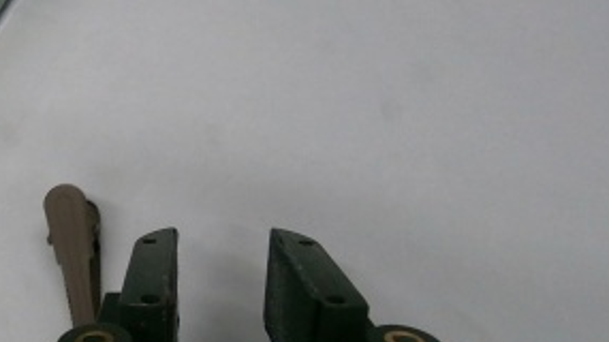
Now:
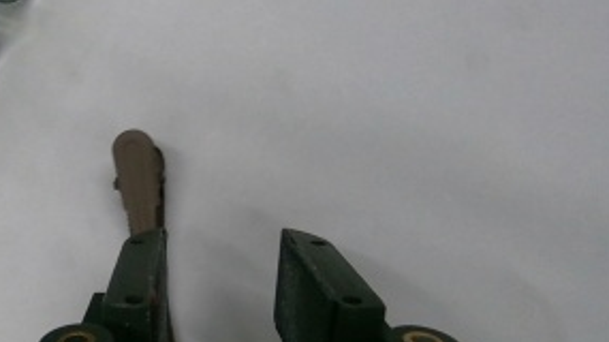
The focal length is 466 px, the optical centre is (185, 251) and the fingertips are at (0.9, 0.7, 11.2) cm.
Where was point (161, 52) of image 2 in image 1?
[95, 113]
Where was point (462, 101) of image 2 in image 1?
[382, 145]
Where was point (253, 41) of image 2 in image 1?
[183, 100]
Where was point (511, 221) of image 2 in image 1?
[440, 254]
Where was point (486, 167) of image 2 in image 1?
[410, 205]
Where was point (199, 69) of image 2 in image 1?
[132, 127]
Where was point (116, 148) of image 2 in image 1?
[47, 203]
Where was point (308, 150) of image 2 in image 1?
[241, 197]
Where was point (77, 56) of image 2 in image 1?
[14, 121]
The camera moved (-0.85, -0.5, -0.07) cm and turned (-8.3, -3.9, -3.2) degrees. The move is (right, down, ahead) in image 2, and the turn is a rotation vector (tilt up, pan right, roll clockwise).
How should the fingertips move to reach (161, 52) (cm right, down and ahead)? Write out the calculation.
Same point in image 1: (95, 113)
Lens distortion: small
Corrected for the turn = (95, 113) rotated by (8.3, 3.9, 3.2) degrees = (134, 33)
Parallax in x = 134 - 161 = -27 px
Pixels from centre = 134 - 185 = -51 px
Depth = (focal length * move right - pixels from centre * move ahead) / parallax = (466 * (-0.85) - (-51) * (-0.07)) / (-27) = (-396.1 - 3.57) / (-27) = -399.67 / (-27) = 14.8 cm
Right of the camera = (x - centre x) * depth / focal length = (161 - 185) * 14.8 / 466 = -0.8 cm
Down from the camera = (y - centre y) * depth / focal length = (52 - 251) * 14.8 / 466 = -6.3 cm
Offset = (right, down, depth) - fingertips = (-0.8, -6.3, 14.8) - (0.9, 0.7, 11.2) = (-1.7, -7.0, 3.6) cm
Between the fingers? no
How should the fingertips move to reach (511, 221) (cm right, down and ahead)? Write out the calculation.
Same point in image 1: (440, 254)
Lens distortion: small, but the point shifts too little to triangulate reliably
Depth by eye ≈ 12.4 cm
Right of the camera = (x - centre x) * depth / focal length = (511 - 185) * 12.4 / 466 = 8.7 cm
Down from the camera = (y - centre y) * depth / focal length = (221 - 251) * 12.4 / 466 = -0.8 cm
Offset = (right, down, depth) - fingertips = (8.7, -0.8, 12.4) - (0.9, 0.7, 11.2) = (7.8, -1.5, 1.2) cm
Between the fingers? no
